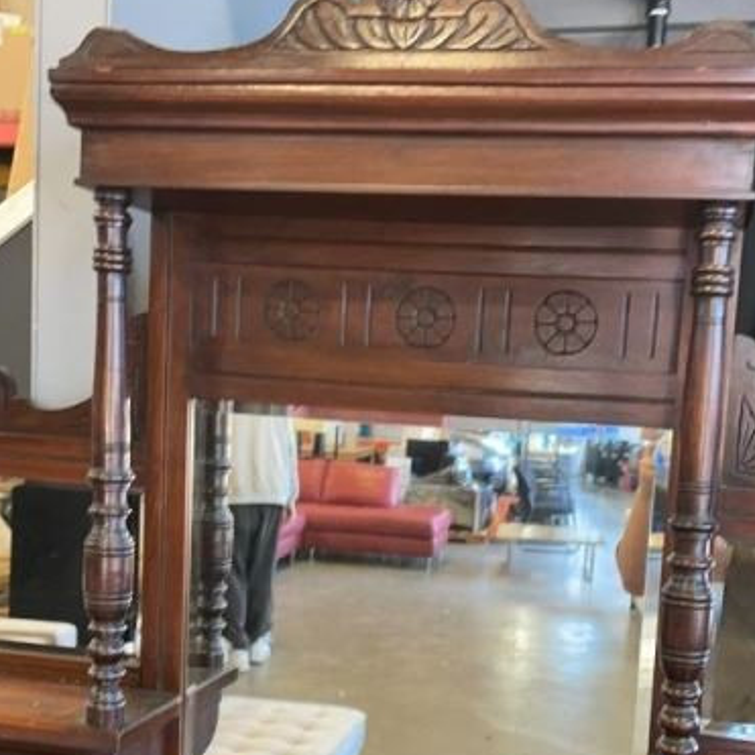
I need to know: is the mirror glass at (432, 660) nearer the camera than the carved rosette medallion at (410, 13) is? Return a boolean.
False
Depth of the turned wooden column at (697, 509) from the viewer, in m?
1.351 meters
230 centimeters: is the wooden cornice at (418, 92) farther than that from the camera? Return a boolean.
False
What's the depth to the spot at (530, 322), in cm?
144.7 centimeters
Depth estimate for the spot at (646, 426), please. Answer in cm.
144.2 centimeters
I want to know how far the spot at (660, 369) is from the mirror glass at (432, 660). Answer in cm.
43.9 centimeters
